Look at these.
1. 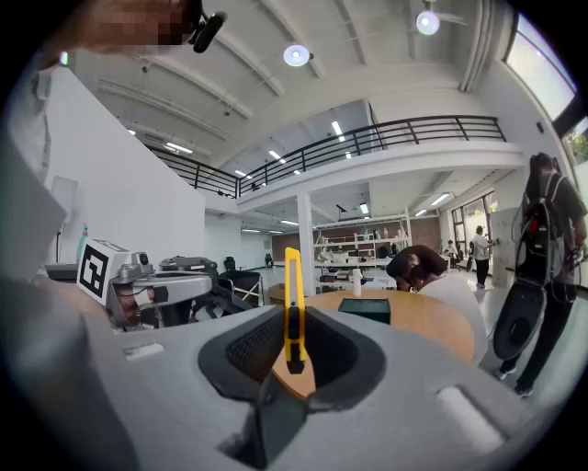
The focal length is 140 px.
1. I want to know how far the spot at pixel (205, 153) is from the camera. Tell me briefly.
Roughly 4.87 m from the viewpoint.
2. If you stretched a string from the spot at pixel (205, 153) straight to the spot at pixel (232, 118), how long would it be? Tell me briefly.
Estimated: 2.06 m.
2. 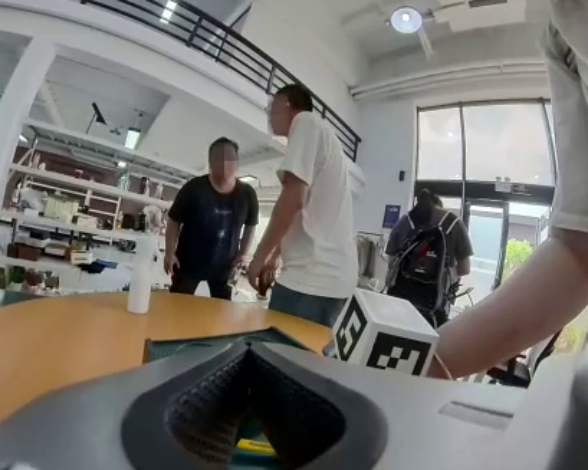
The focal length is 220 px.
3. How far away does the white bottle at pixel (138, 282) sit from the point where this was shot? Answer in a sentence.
That's 0.43 m.
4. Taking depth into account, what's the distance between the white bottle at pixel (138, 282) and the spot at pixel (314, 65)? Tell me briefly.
approx 4.57 m
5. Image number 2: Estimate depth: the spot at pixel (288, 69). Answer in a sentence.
It's roughly 3.09 m from the lens.
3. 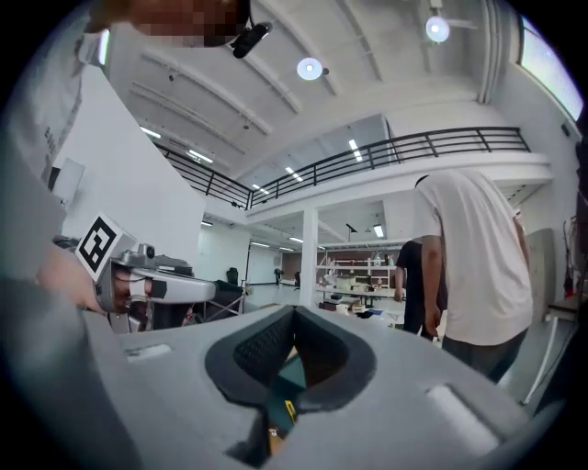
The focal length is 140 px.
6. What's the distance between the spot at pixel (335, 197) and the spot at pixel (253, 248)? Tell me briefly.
Roughly 4.71 m in a straight line.
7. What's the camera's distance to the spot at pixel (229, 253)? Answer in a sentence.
That's 4.76 m.
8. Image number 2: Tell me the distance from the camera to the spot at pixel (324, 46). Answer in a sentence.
The camera is 3.45 m from the spot at pixel (324, 46).
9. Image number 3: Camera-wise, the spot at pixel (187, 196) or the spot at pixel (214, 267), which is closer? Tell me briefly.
Closer: the spot at pixel (187, 196)
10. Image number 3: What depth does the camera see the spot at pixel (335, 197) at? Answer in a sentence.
I'd estimate 2.48 m.
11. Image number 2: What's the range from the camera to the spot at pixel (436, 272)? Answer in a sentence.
It's roughly 0.99 m from the lens.
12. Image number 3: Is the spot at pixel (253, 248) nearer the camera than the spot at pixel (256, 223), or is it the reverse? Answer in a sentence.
I'd say the spot at pixel (256, 223).
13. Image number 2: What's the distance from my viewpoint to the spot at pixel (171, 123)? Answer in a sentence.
Its depth is about 2.60 m.
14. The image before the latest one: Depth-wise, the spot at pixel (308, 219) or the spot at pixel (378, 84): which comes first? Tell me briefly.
Going with the spot at pixel (308, 219).
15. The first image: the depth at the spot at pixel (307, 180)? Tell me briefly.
Approximately 2.85 m.
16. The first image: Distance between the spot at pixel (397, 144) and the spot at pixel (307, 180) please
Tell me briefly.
Estimated: 2.11 m.
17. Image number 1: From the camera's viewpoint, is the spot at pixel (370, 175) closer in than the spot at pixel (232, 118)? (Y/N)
Y
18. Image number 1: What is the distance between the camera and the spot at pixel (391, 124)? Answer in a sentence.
The camera is 2.11 m from the spot at pixel (391, 124).
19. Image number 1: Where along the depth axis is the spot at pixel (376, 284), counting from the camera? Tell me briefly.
2.30 m or so.
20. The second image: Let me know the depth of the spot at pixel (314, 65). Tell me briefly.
Close to 3.52 m.
